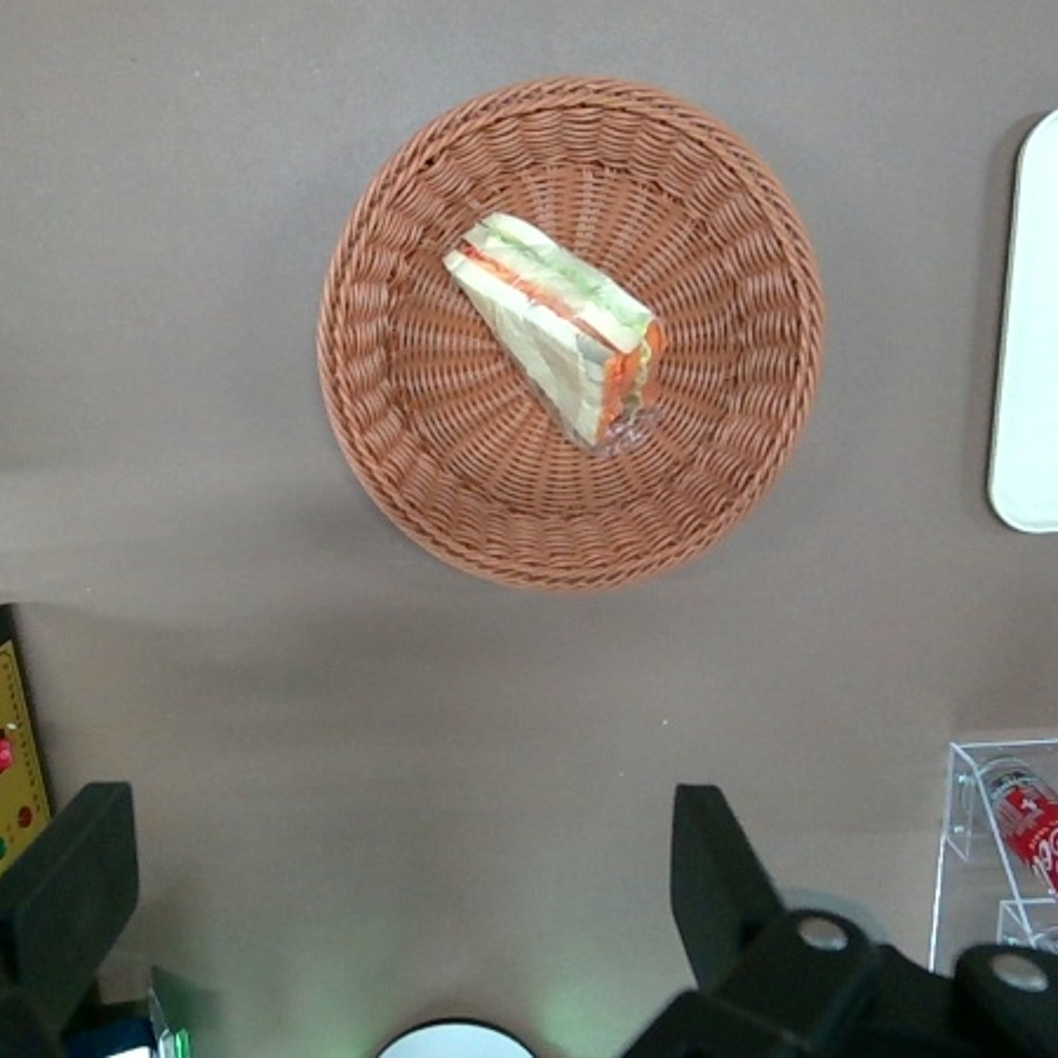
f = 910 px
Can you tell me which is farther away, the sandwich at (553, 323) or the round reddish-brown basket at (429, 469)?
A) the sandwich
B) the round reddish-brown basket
B
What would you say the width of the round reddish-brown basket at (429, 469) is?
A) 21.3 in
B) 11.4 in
B
